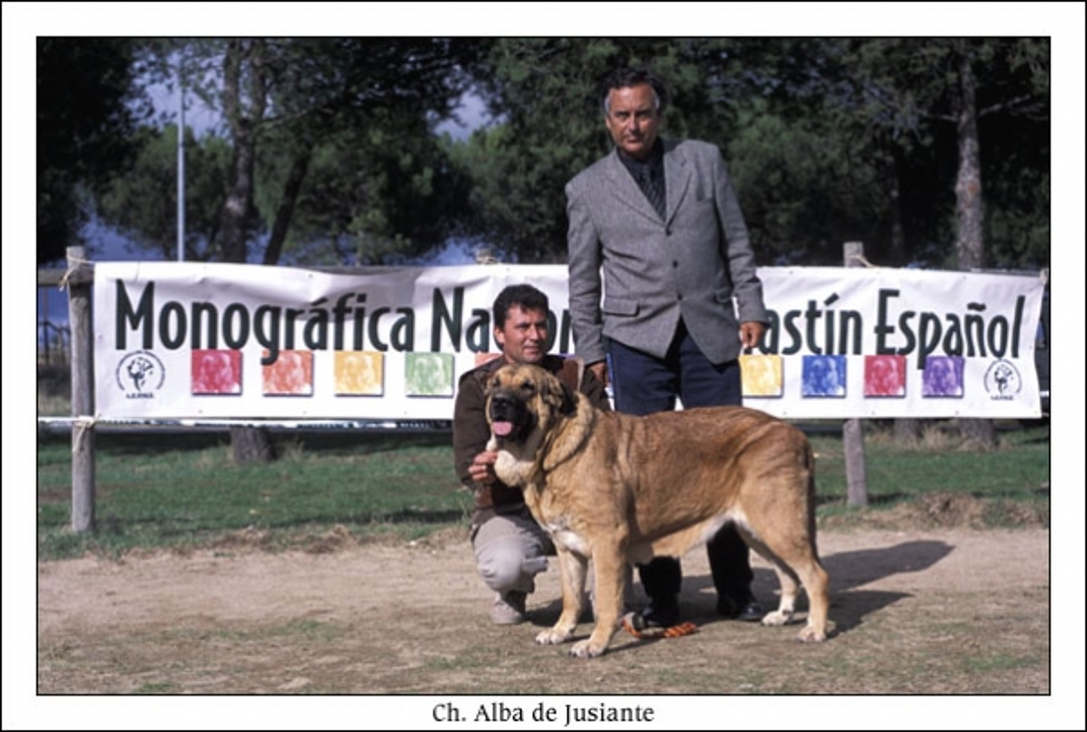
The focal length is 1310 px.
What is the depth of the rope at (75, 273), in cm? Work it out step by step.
Edge pixels: (59, 281), (92, 281)
Physical size ~ 25.2 cm
Size in the image = 92 - 59 = 33 px
Distance = focal length * physical size / size in the image = 1310 * 25.2 / 33 = 1000.4 cm
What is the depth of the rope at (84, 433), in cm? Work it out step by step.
Edge pixels: (81, 415), (75, 455)
Physical size ~ 29.8 cm
Size in the image = sqrt((81 - 75)**2 + (455 - 415)**2) = 40 px
Distance = focal length * physical size / size in the image = 1310 * 29.8 / 40 = 976.0 cm
